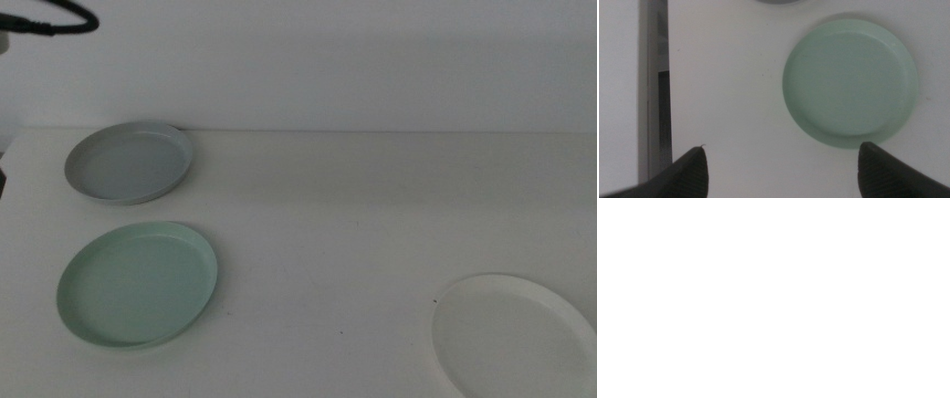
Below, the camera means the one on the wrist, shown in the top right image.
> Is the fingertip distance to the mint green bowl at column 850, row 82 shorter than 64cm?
yes
